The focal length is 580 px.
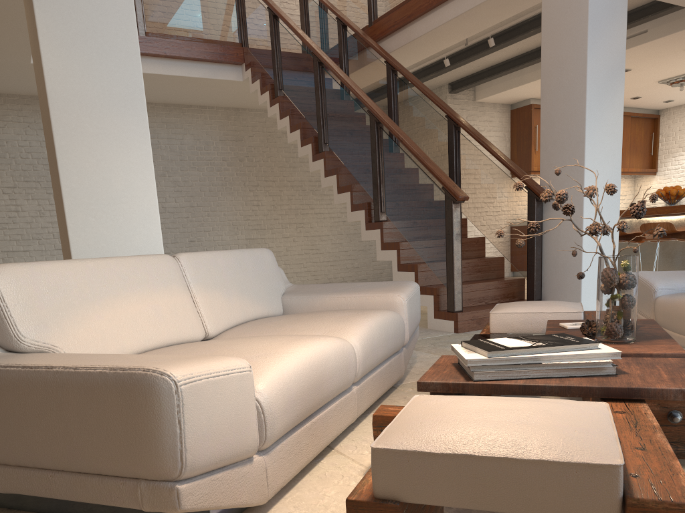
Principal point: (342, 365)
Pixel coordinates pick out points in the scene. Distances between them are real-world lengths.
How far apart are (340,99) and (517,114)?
5.02 metres

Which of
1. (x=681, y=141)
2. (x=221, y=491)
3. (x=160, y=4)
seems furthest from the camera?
(x=681, y=141)

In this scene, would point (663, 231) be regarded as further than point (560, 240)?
No

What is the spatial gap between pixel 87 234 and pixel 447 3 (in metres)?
4.77

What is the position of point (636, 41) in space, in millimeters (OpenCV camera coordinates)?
(3455, -3813, 6853)

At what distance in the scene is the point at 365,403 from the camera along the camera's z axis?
2.46 metres

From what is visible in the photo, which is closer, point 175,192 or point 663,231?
point 663,231

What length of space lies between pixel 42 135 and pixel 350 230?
15.9 feet

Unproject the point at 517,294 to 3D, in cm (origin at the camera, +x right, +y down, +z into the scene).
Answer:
(156, -63, 520)

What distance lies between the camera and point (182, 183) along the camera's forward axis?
8.69 metres

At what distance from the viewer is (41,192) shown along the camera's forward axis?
7800mm

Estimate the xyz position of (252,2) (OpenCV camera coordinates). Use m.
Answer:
(-1.08, -4.37, 7.02)

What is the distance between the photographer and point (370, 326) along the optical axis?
2.47 metres

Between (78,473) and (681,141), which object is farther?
(681,141)

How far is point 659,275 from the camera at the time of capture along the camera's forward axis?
2.92 metres

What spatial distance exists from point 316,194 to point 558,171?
323 inches

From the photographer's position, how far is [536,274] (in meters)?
5.01

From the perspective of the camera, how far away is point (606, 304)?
1.84 meters

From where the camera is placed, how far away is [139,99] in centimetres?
289

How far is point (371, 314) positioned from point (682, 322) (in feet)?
4.66

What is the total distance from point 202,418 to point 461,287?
3.61 m

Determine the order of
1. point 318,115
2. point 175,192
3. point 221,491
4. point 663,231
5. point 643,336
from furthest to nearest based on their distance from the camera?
point 175,192, point 318,115, point 643,336, point 663,231, point 221,491

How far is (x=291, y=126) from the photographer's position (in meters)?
6.54
